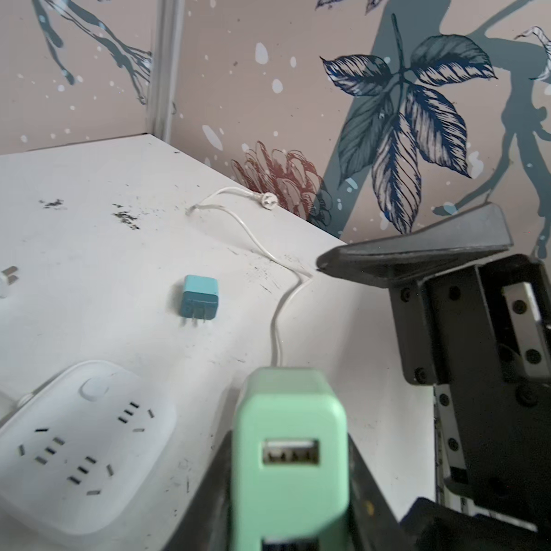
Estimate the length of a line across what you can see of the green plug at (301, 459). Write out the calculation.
True size ≈ 2.5 cm
Edge pixels: (232, 459), (347, 459)
Size in pixels = 347 − 232 = 115 px
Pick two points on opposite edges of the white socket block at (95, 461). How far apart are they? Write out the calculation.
True size ≈ 9.9 cm
Edge pixels: (25, 402), (134, 494)
Size in pixels = √((134 − 25)² + (494 − 402)²) = 143 px
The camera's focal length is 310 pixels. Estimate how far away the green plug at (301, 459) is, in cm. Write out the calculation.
Distance = focal length × true size / size in pixels = 310 × 2.5 / 115 = 6.7 cm
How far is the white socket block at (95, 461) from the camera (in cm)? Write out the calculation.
Distance = focal length × true size / size in pixels = 310 × 9.9 / 143 = 21.5 cm
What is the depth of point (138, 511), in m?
0.218
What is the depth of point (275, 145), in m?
0.676
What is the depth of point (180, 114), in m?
0.738
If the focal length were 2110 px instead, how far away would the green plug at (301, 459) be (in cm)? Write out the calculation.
Distance = focal length × true size / size in pixels = 2110 × 2.5 / 115 = 45.9 cm
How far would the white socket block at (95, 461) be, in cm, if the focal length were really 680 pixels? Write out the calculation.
Distance = focal length × true size / size in pixels = 680 × 9.9 / 143 = 47.1 cm
